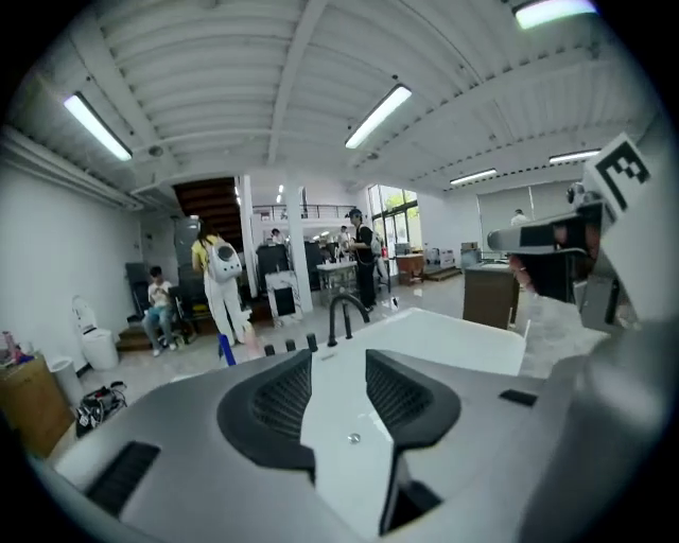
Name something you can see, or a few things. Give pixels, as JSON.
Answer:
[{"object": "dark faucet", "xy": [345, 313]}]

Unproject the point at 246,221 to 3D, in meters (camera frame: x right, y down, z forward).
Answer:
(-1.727, -0.960, 2.758)

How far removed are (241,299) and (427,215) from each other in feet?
20.960

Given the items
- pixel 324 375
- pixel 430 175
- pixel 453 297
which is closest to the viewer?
pixel 324 375

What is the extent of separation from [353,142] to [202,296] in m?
3.604

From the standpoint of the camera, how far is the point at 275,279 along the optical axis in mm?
2299

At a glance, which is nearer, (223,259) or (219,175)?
(223,259)

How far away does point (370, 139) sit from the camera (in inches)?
90.26

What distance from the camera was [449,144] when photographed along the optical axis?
7.347 ft

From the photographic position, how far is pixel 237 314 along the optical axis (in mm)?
1882

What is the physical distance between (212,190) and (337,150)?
2.634 m

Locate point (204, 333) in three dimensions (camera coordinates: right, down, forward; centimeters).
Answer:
(-222.9, 104.7, 213.9)

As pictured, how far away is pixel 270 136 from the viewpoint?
75.49 inches

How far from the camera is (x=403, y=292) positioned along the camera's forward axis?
349.9cm

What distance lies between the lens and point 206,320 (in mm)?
2349

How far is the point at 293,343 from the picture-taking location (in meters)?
0.686

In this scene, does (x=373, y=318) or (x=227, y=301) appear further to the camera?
(x=373, y=318)

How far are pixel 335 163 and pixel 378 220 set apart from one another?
3.531 metres
